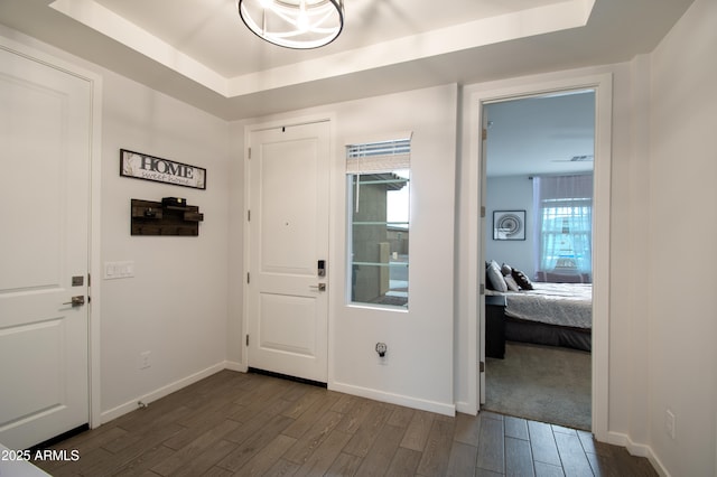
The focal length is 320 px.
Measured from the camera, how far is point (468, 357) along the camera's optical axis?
8.07ft

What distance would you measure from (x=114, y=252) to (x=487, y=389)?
10.6 feet

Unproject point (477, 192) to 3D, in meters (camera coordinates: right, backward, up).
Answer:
(0.91, -2.45, 0.36)

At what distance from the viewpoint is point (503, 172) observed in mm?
6625

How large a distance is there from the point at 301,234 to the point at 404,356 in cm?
140

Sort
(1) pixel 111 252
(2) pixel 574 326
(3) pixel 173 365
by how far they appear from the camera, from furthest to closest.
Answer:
(2) pixel 574 326, (3) pixel 173 365, (1) pixel 111 252

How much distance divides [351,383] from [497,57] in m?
2.71

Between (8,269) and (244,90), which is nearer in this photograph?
(8,269)

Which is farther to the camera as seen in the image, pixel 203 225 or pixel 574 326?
pixel 574 326

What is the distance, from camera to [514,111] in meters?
3.54

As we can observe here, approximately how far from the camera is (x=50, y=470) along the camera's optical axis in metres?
1.81

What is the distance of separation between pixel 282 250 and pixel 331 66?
1632mm

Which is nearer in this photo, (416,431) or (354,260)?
(416,431)

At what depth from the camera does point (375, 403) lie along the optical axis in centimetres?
261

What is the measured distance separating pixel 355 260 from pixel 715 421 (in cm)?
222

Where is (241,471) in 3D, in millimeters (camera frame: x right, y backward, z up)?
(-671, -1832, -1339)

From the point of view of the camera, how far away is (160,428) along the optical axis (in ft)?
7.31

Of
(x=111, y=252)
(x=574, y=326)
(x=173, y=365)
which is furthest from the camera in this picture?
(x=574, y=326)

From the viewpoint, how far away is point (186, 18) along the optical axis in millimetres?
2002

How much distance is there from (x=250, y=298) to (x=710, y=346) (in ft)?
10.5

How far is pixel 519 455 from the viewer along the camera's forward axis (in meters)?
2.00

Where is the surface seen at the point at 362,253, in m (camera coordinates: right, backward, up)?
(0.03, -2.81, -0.13)

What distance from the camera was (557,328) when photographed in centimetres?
398
